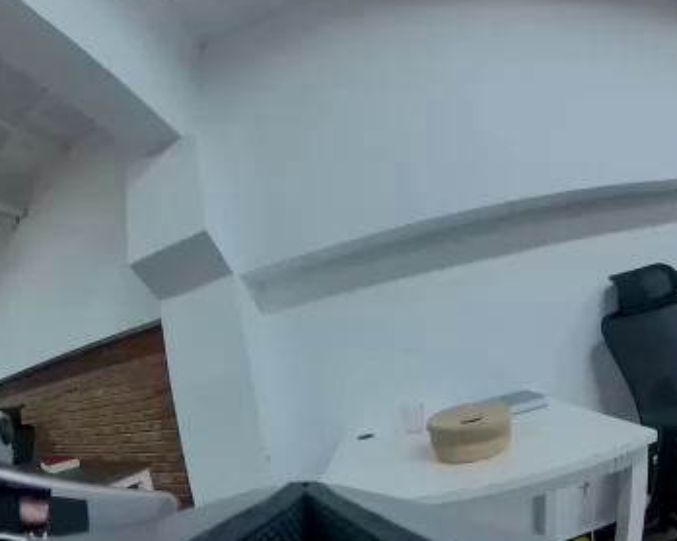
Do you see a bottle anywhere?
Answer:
no
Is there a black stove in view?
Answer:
no
